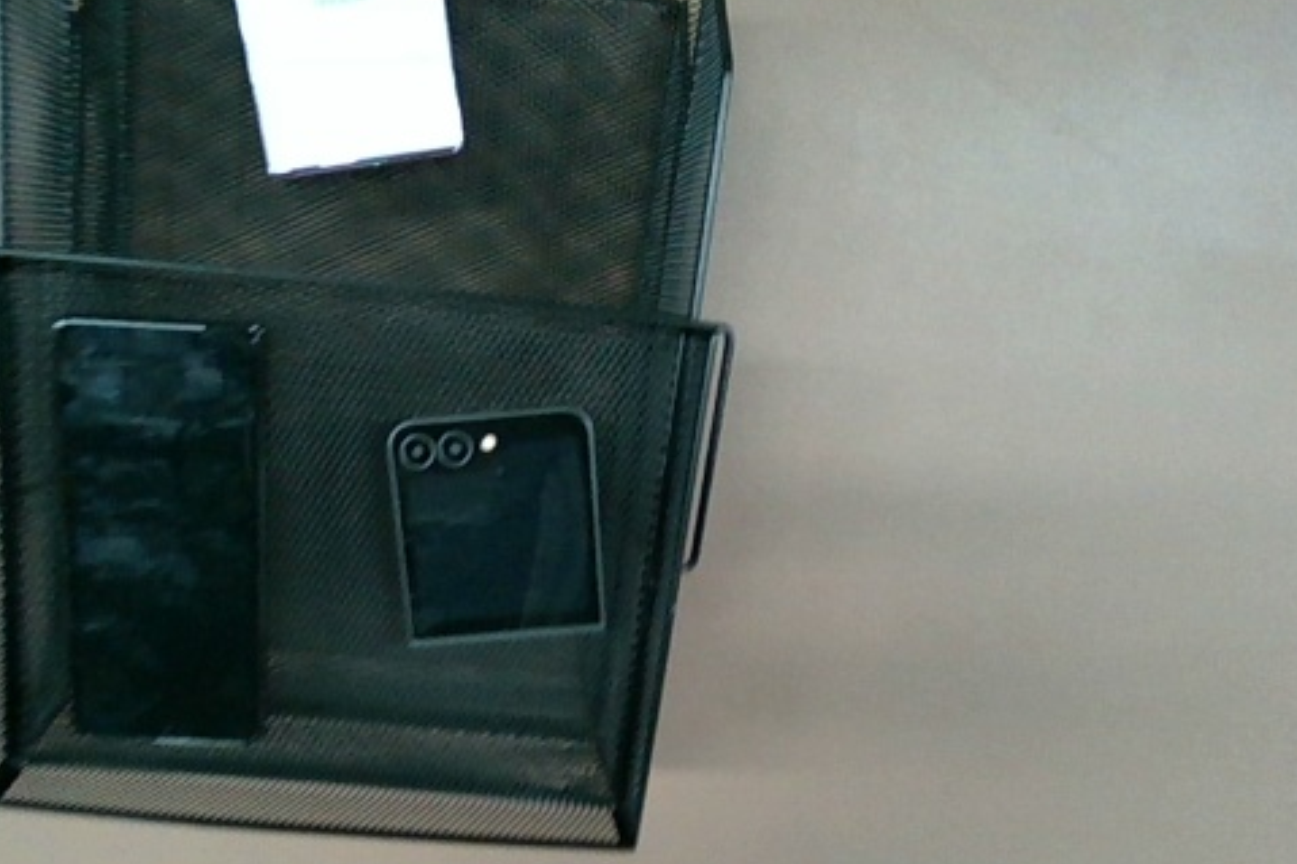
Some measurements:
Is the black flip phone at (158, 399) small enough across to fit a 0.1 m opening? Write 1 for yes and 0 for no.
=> 1
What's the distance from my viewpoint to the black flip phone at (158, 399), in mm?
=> 364 mm.
